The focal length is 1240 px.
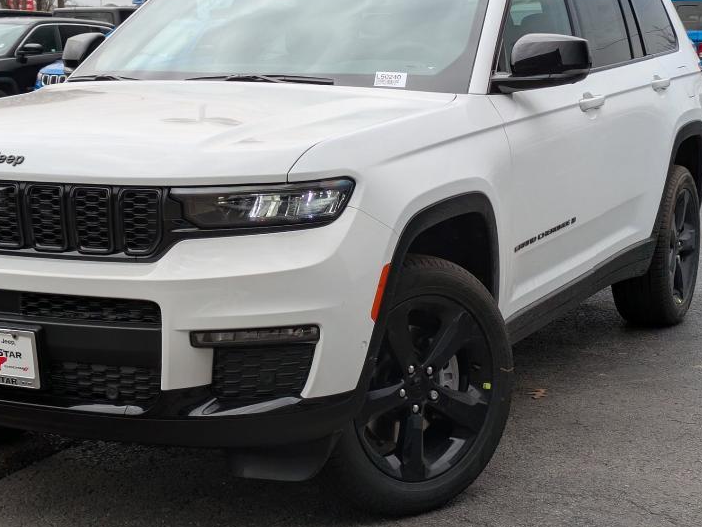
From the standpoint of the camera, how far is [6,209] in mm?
3370

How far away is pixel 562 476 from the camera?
13.9ft

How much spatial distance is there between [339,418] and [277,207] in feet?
1.99

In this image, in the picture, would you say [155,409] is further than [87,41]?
No

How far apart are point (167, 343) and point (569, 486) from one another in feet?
5.22

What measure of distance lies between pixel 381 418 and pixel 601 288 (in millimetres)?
1885

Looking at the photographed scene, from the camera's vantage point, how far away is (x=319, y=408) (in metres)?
3.33

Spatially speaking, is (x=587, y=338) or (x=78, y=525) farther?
(x=587, y=338)

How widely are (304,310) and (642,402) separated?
233cm

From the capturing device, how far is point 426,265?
147 inches

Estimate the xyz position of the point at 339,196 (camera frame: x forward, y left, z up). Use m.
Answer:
(3.33, 0.03, 0.18)

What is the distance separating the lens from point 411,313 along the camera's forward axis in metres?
3.79

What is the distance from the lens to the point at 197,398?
3276 millimetres

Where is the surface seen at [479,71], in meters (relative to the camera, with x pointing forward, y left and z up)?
(4.29, -0.44, 0.66)

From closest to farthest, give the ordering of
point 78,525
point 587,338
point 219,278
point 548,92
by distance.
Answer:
point 219,278, point 78,525, point 548,92, point 587,338

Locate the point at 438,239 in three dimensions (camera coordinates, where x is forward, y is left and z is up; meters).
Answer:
(4.09, -0.29, 0.08)

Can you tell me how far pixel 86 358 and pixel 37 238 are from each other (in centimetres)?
36

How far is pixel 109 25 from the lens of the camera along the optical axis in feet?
68.9

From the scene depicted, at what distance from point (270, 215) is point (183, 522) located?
111 cm

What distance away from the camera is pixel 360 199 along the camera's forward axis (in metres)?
3.37

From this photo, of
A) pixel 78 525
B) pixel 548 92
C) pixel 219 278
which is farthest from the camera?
pixel 548 92

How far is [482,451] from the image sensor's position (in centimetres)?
395
